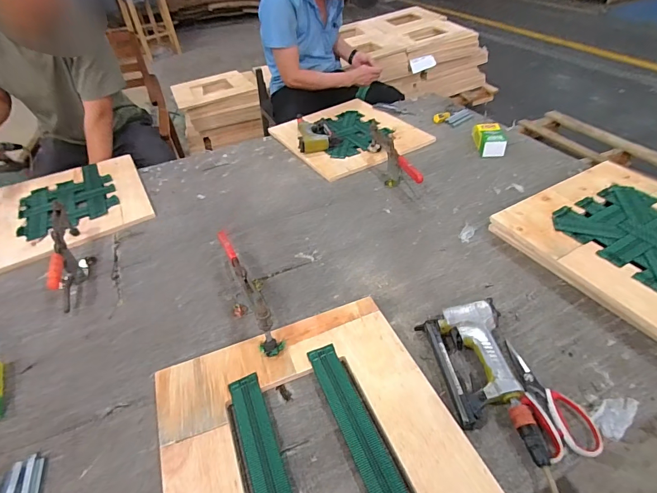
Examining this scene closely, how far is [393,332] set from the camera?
645mm

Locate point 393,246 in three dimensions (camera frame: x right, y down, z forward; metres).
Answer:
(0.146, 0.001, 0.828)

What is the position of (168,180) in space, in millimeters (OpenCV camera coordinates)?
(-485, -200, 1111)

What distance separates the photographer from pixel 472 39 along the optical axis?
215.3cm

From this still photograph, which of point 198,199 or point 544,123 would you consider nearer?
point 198,199

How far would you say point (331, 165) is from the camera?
110.7 cm

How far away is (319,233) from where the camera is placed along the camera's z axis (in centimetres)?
88.6

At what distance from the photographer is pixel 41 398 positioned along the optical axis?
0.61m

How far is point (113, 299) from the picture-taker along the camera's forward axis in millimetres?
765

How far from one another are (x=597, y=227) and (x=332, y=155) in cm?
70.9

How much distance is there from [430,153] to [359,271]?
1.816 ft

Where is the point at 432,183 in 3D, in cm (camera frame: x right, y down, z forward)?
(29.3, -17.7, 102.9)

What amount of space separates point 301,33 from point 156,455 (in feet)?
4.77

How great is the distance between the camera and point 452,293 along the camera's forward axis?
71.6 cm

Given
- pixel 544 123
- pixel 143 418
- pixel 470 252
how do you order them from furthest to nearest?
1. pixel 544 123
2. pixel 470 252
3. pixel 143 418

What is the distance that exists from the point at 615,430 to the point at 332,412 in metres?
0.40

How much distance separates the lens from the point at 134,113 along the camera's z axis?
1.39 m

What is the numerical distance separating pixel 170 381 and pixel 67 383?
0.20 meters

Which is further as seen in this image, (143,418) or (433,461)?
(143,418)

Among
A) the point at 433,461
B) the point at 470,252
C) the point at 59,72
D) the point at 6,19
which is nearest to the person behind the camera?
the point at 433,461

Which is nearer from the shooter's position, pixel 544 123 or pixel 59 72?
pixel 59 72

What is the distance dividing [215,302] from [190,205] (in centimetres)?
37.6

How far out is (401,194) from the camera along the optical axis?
971 mm
